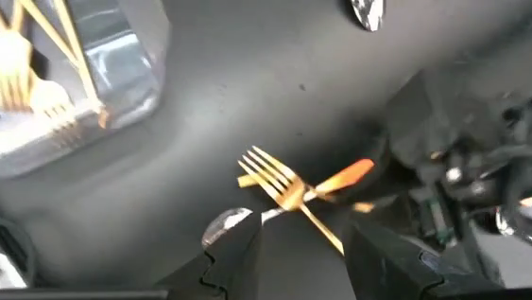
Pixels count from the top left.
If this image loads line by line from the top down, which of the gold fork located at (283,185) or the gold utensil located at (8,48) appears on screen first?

the gold utensil

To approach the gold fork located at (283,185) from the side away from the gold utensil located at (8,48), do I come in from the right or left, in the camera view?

right

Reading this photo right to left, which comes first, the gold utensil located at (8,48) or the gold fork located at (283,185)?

the gold fork

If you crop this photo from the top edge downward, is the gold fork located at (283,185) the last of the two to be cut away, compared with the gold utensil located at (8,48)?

yes

